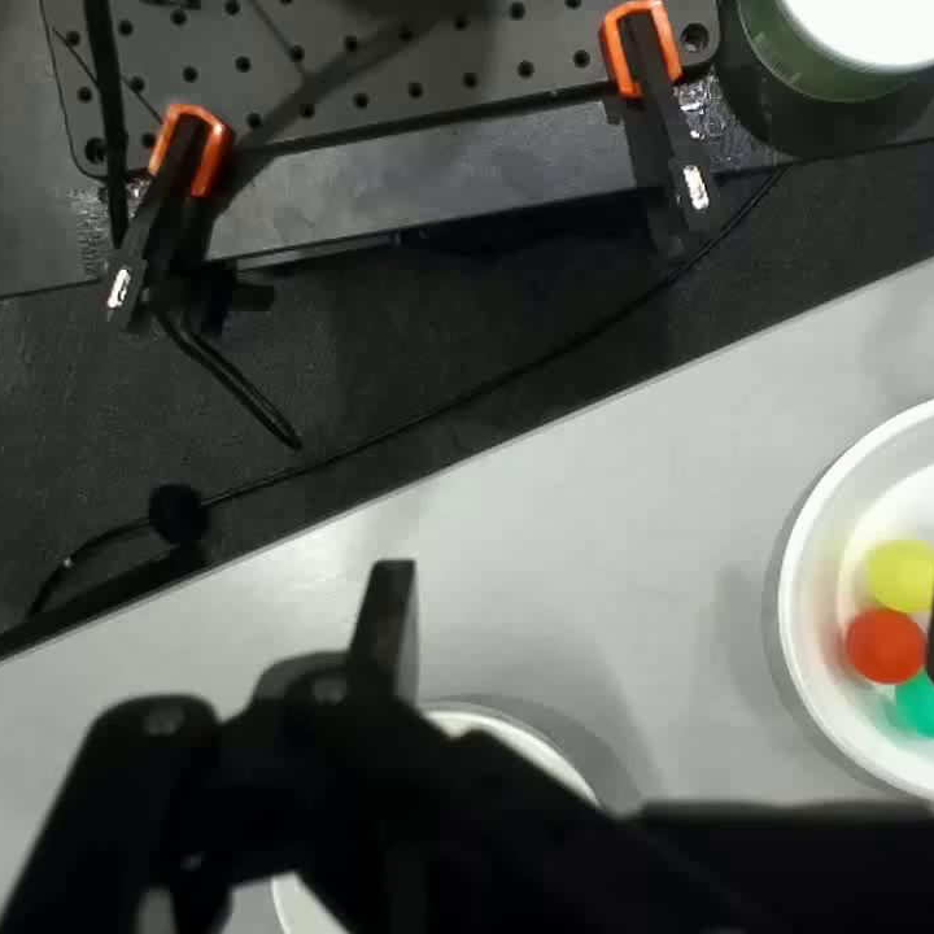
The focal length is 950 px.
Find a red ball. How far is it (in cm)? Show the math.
Position in the image: (881, 637)
Opposite edges: (885, 609), (885, 682)
Span in pixels = 682 − 609 = 73 px
Actual span ≈ 3.7 cm
Distance = focal length × actual span / span in pixels = 950 × 3.7 / 73 = 48.2 cm
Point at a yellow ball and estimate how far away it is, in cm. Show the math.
Position in the image: (904, 562)
Opposite edges: (893, 609), (907, 540)
Span in pixels = √((907 − 893)² + (609 − 540)²) = 70 px
Actual span ≈ 3.6 cm
Distance = focal length × actual span / span in pixels = 950 × 3.6 / 70 = 48.9 cm
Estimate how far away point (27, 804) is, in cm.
57.3
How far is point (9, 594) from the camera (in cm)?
138.6
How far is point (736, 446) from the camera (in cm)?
51.5
